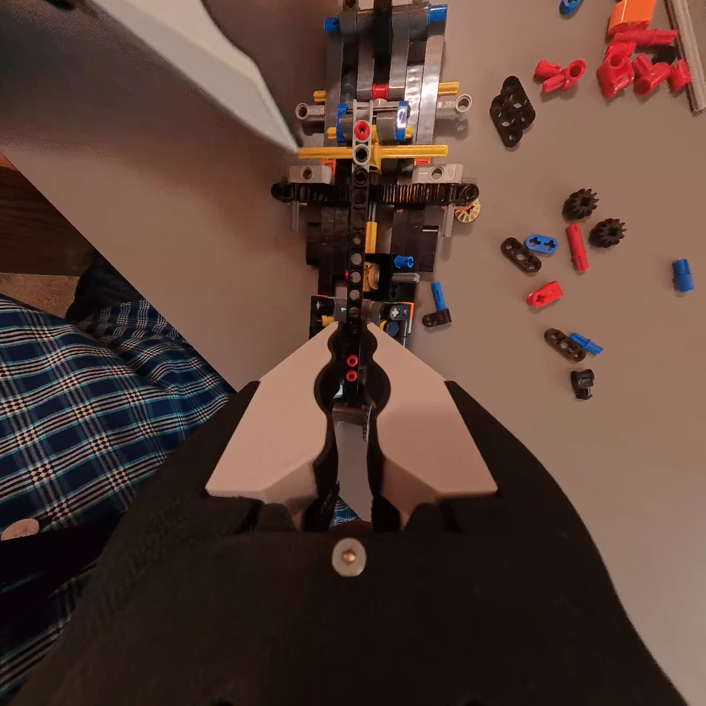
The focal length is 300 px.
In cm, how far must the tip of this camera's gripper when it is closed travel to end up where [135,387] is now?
13.8

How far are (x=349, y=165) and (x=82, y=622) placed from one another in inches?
6.99

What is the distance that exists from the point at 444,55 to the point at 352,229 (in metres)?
0.103

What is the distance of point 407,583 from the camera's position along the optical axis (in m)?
0.047

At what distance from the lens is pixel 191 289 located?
195mm

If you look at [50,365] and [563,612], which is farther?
[50,365]

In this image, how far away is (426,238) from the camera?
15.4cm

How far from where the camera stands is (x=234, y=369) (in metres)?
0.202

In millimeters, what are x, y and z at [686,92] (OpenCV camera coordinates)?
(150, -117, 133)

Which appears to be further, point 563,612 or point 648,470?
point 648,470

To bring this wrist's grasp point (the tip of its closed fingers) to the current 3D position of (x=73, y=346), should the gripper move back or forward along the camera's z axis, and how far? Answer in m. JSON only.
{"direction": "forward", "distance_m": 0.022}

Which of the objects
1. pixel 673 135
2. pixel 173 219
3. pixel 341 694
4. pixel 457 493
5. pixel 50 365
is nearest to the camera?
pixel 341 694

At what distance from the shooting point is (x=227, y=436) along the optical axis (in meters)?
0.075

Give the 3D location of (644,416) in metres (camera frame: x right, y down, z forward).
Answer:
(0.161, 0.035, 0.164)

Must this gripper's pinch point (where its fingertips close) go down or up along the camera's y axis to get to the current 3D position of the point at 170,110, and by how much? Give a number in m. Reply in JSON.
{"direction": "up", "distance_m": 0.127}

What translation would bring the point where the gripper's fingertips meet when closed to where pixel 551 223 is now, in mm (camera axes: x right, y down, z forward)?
(102, -52, 0)

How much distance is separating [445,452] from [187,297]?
19.2cm

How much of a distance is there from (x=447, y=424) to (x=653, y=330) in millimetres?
154

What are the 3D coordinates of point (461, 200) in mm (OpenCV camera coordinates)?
(52, -72, 141)

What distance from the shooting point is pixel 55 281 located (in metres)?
0.987

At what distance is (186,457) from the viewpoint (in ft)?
0.230

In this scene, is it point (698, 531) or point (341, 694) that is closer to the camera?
point (341, 694)

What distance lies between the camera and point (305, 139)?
0.164 meters

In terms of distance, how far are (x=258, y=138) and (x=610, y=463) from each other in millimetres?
275

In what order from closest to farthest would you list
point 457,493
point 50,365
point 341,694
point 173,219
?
point 341,694, point 457,493, point 50,365, point 173,219

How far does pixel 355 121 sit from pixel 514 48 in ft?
0.311

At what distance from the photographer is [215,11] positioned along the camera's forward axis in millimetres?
158
